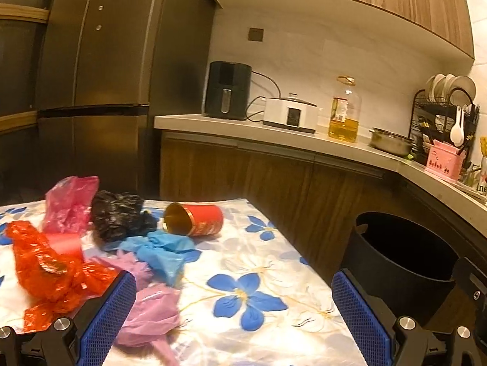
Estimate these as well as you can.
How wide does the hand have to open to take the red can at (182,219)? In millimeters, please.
Around 49mm.
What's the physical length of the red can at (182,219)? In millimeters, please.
Around 103mm.
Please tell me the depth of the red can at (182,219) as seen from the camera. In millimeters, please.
Around 388mm.
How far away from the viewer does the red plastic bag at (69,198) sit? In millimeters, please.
Around 308mm.
